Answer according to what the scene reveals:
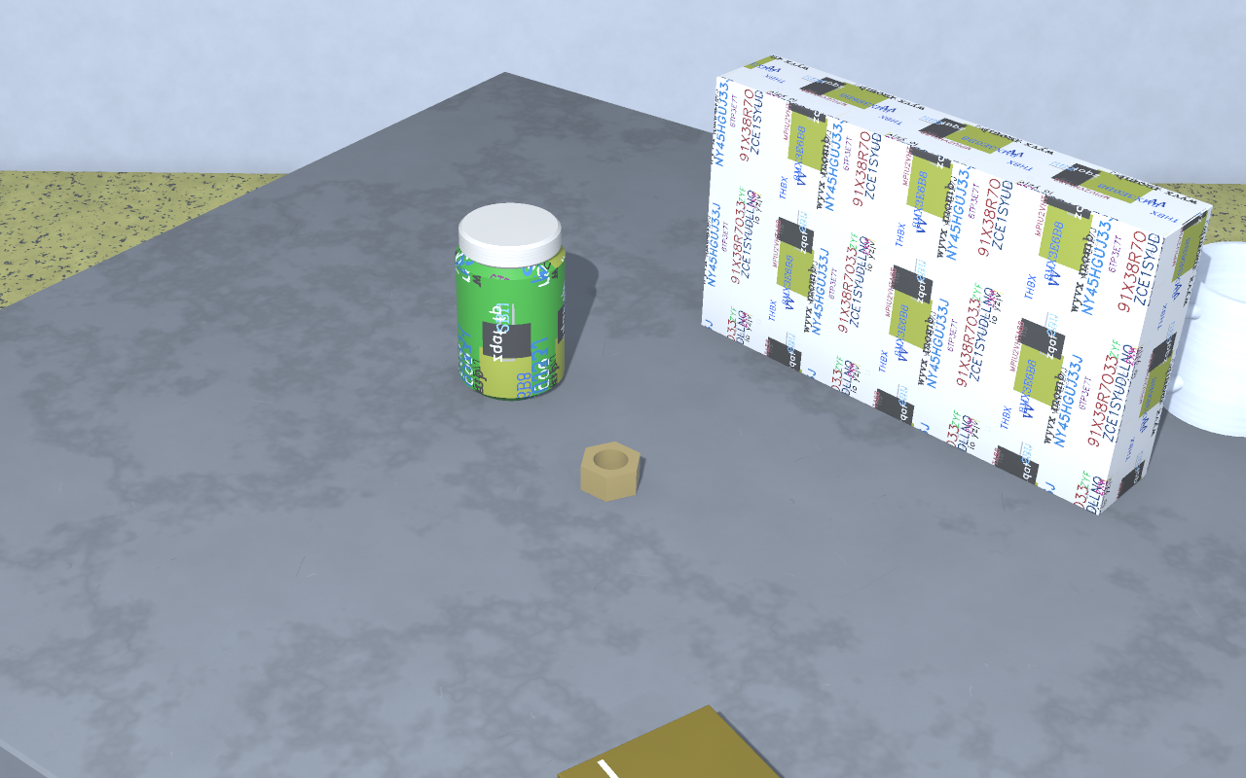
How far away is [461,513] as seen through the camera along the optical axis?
0.902 m

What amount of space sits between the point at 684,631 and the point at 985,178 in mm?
299

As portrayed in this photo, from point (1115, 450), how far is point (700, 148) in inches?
21.24

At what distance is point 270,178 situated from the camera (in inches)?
116.62

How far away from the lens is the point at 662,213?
122.7 centimetres

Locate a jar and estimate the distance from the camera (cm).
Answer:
(510,300), 95.5 cm

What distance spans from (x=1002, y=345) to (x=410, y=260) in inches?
17.50

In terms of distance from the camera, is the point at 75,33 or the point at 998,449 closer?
the point at 998,449

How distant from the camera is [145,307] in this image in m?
1.086

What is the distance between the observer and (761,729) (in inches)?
30.14

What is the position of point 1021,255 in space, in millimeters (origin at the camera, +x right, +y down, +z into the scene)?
(220, -74, 883)

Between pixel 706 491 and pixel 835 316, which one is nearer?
pixel 706 491

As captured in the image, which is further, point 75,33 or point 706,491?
point 75,33

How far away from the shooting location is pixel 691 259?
1.166 metres

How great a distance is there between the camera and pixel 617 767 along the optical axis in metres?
0.701

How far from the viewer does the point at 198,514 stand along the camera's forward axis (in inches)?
35.23

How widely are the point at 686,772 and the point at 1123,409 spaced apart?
341 millimetres

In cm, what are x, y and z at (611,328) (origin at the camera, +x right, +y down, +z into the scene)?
(-0.8, -4.1, 107.9)

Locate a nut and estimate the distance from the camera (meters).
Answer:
(610, 471), 0.911 meters
